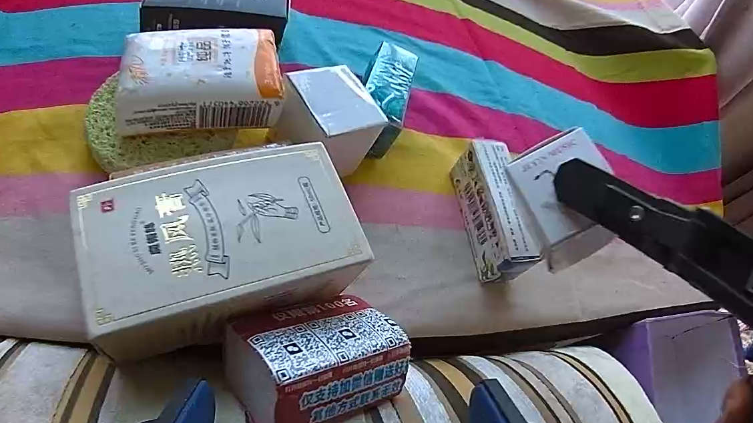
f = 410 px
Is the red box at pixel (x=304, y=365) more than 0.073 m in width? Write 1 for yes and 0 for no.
0

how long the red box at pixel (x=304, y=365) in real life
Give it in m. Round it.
0.07 m.

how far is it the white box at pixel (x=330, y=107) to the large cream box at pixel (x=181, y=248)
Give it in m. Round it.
0.09 m.

